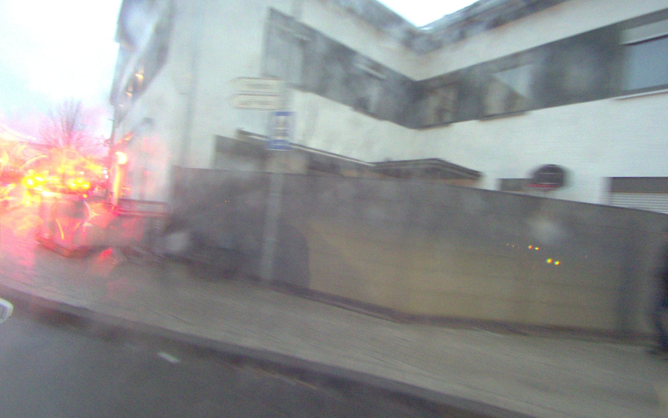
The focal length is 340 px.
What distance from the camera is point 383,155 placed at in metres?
11.5

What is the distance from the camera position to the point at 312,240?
5695 millimetres

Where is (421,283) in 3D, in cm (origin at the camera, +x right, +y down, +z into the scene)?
(123, 90, 492)

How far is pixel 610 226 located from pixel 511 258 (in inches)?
65.3

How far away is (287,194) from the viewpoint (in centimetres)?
585

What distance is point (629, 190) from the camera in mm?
7390

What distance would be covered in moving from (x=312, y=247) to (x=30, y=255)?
18.6 ft

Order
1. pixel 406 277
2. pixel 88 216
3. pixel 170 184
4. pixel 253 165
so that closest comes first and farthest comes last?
1. pixel 406 277
2. pixel 88 216
3. pixel 170 184
4. pixel 253 165

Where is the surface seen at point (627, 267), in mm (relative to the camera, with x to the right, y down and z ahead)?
(4465, 727, 5257)

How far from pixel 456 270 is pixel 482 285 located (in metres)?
0.45

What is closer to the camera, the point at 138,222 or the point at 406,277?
the point at 406,277

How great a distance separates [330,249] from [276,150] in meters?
1.78

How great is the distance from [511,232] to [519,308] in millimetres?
1083

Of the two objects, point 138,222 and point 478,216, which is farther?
point 138,222

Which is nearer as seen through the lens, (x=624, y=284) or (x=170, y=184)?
(x=624, y=284)

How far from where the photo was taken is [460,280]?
16.4 ft

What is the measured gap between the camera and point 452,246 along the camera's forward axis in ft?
16.2

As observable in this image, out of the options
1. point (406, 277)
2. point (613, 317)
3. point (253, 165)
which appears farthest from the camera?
point (253, 165)

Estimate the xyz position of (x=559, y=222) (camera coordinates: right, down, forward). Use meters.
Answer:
(3.36, 0.05, 5.14)

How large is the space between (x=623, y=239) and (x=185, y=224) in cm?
786

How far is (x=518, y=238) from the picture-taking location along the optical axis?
5.09 m

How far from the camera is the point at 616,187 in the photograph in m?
7.56

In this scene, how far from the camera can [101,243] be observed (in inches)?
275
